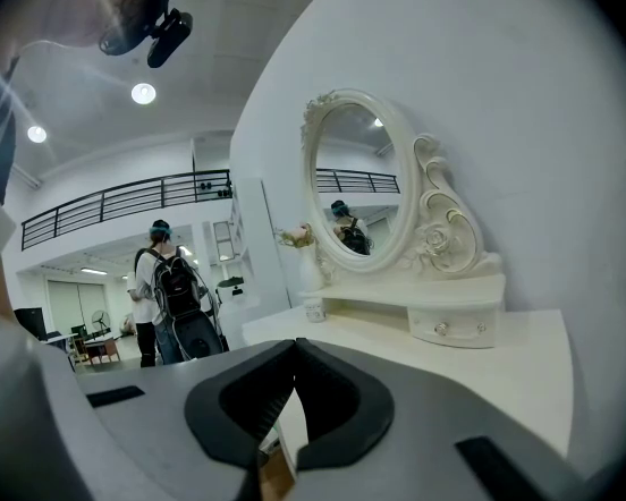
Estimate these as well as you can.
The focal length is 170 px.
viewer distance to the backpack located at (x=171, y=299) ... 95.5 cm.
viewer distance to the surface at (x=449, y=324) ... 24.0 cm.
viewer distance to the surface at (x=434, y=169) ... 32.0 cm.
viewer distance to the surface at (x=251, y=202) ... 142.4 cm.
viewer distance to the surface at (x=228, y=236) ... 211.6 cm.
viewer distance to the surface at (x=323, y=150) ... 67.0 cm.
